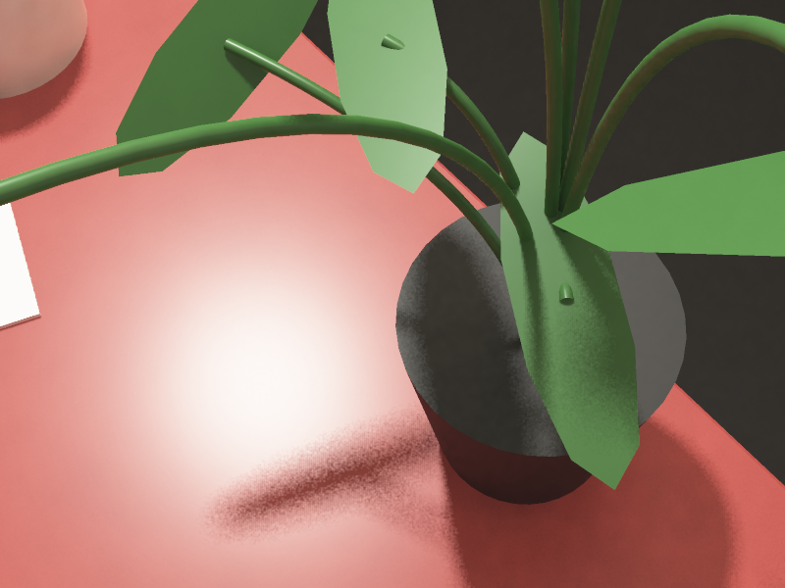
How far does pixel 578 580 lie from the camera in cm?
45.8

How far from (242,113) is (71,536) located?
0.656 feet

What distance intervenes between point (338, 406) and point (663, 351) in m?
0.140

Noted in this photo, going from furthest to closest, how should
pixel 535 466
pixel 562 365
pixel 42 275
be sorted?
pixel 42 275 > pixel 535 466 > pixel 562 365

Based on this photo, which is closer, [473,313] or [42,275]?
[473,313]

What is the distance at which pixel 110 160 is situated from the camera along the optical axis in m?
0.214

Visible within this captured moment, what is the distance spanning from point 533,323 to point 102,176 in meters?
0.266

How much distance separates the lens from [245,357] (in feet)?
1.652

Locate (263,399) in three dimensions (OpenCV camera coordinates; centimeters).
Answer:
(-5.0, 4.1, 49.5)

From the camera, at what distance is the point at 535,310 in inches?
13.59

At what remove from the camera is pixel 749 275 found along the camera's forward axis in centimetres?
152.4

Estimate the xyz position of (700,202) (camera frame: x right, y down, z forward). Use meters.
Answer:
(0.045, -0.013, 0.186)

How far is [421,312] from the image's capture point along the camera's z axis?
1.364 ft

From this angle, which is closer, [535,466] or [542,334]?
[542,334]

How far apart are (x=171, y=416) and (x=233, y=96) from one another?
0.518 feet

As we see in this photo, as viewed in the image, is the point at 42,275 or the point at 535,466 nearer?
the point at 535,466

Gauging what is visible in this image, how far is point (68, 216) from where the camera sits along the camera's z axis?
1.762ft

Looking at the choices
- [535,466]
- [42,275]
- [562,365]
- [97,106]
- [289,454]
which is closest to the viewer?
[562,365]

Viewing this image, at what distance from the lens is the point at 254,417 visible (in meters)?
0.491

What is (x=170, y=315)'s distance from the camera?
51.3 centimetres

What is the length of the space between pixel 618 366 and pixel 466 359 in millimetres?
78

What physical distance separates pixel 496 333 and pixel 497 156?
8.0cm

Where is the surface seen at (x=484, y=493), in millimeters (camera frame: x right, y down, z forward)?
(34, 74, 471)
